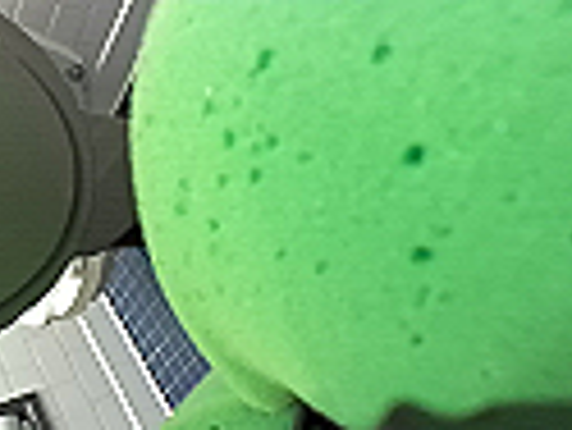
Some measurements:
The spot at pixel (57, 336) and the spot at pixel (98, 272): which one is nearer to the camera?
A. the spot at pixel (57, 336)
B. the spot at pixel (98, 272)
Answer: B
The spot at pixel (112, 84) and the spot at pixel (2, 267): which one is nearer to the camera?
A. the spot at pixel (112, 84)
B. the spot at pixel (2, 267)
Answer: B
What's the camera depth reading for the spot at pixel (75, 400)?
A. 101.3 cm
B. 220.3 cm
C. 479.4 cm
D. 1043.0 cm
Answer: A
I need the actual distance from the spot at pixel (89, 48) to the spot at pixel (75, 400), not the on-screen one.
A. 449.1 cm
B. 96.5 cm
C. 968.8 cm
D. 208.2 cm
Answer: B
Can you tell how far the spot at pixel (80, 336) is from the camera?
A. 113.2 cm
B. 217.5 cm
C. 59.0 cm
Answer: A
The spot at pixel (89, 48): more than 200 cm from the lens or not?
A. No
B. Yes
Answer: A
